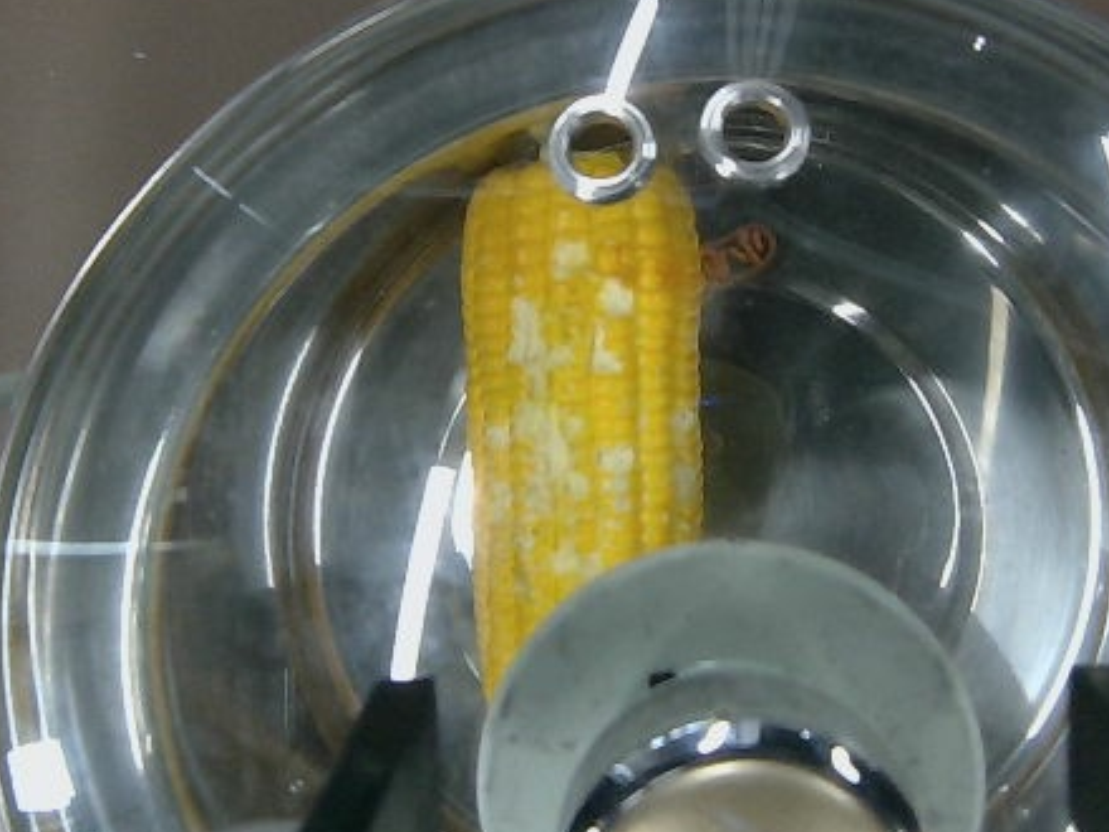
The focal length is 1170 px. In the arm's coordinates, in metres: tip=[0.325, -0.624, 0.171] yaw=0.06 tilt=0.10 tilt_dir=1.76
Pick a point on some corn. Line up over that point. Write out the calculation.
Corn: pixel (580, 291)
Going straight down, the gripper lands at: (746, 706)
Error right in the picture ≈ -0.028 m
Error up in the picture ≈ 0.057 m
Picture right, in the arm's axes = (cos(yaw), sin(yaw)) = (cos(0.06), sin(0.06)) = (0.998, 0.060)
Picture up, in the arm's axes = (-sin(yaw), cos(yaw)) = (-0.060, 0.998)
Move = error right · picture right + error up · picture up = -0.028 · (0.998, 0.060) + 0.057 · (-0.060, 0.998) = (-0.031, 0.055) m
New position = tip + move = (0.325, -0.624) + (-0.031, 0.055) = (0.294, -0.569) m
Distance to move = √((-0.031)² + 0.055²) = 0.063 m
Already lined up (within 0.02 m)? 0.063 ≥ 0.02, so no
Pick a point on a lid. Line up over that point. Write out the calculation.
Lid: pixel (1049, 361)
Going straight down, the gripper lands at: (746, 706)
Error right in the picture ≈ 0.073 m
Error up in the picture ≈ 0.039 m
Picture right, in the arm's axes = (cos(yaw), sin(yaw)) = (cos(0.06), sin(0.06)) = (0.998, 0.060)
Picture up, in the arm's axes = (-sin(yaw), cos(yaw)) = (-0.060, 0.998)
Move = error right · picture right + error up · picture up = 0.073 · (0.998, 0.060) + 0.039 · (-0.060, 0.998) = (0.071, 0.043) m
New position = tip + move = (0.325, -0.624) + (0.071, 0.043) = (0.396, -0.581) m
Distance to move = √(0.071² + 0.043²) = 0.083 m
Already lined up (within 0.02 m)? 0.083 ≥ 0.02, so no
